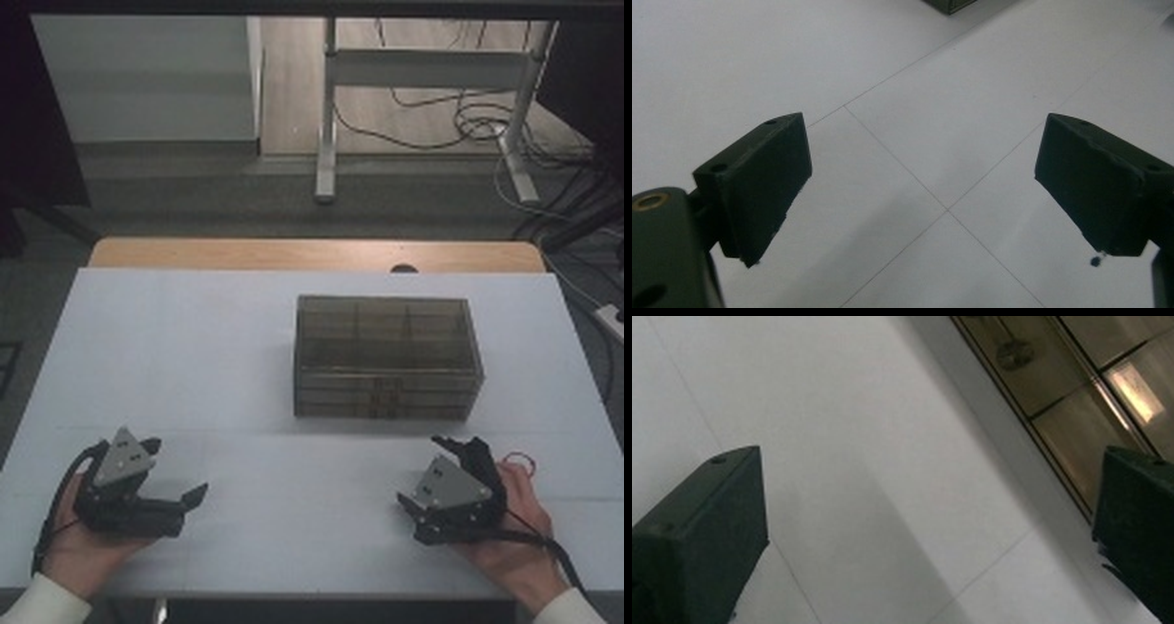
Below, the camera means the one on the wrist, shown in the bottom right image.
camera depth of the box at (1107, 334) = 6 inches
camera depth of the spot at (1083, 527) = 7 inches
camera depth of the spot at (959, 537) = 6 inches
